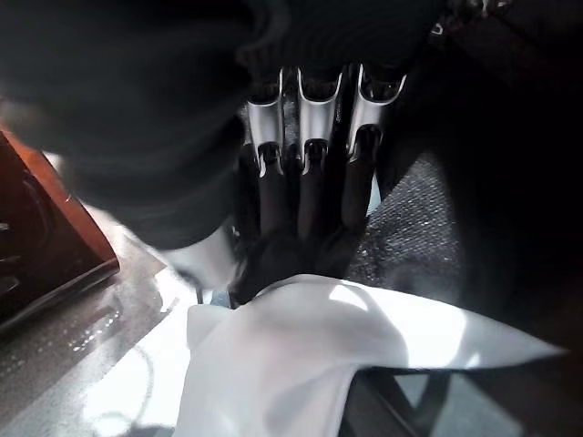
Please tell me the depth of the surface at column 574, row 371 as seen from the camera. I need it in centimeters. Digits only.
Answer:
8.6
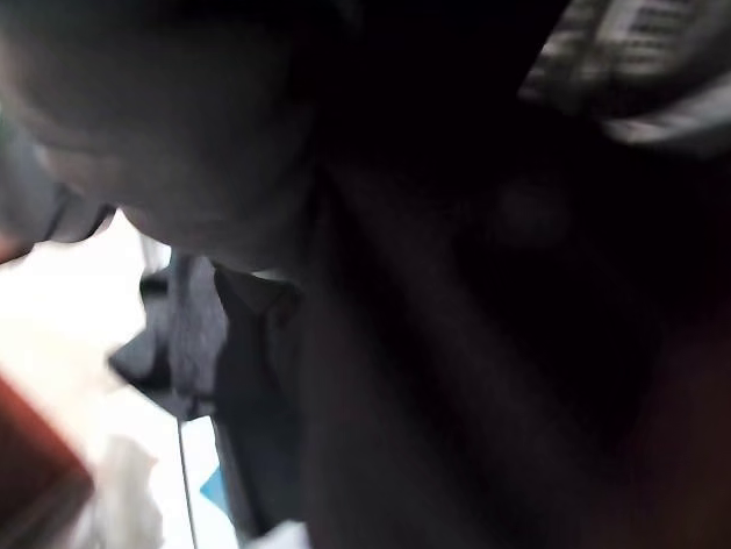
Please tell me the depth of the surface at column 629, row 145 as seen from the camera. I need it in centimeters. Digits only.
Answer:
9.0
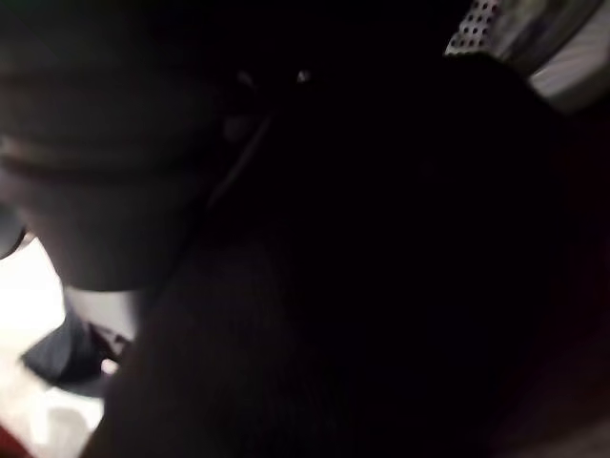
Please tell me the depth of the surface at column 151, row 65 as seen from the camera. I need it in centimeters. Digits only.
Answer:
6.1
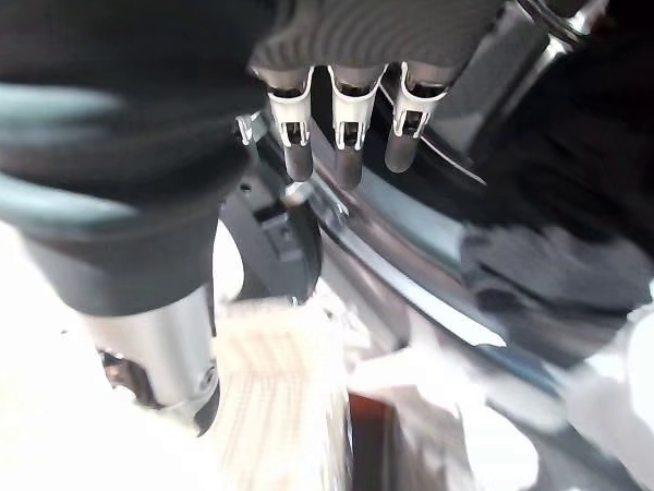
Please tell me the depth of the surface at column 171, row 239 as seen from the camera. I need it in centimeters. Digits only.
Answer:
7.5
